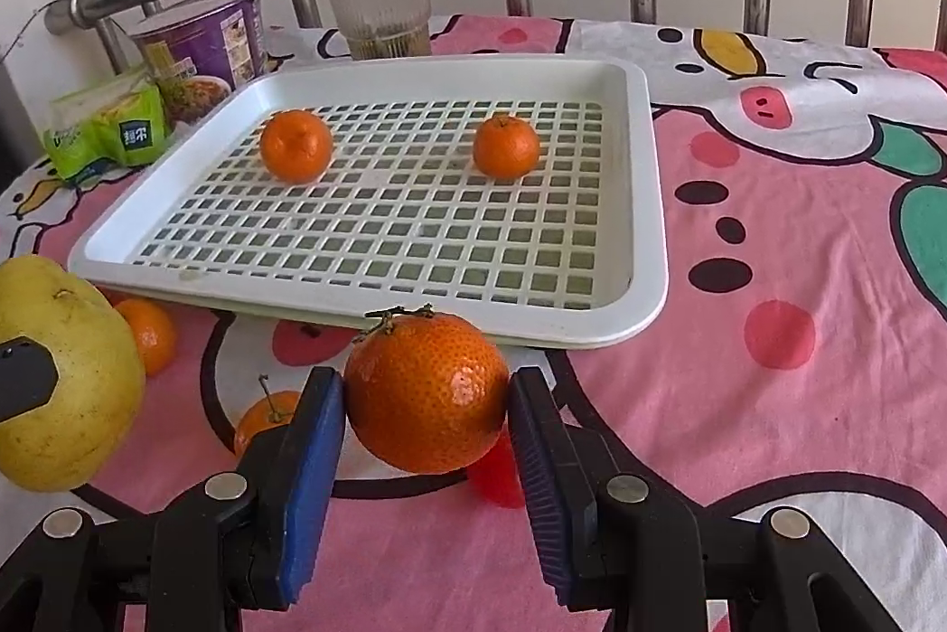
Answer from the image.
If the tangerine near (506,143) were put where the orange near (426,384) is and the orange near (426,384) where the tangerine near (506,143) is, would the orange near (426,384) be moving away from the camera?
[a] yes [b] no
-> a
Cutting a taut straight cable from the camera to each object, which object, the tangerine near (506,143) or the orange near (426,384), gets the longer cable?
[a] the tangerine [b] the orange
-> a
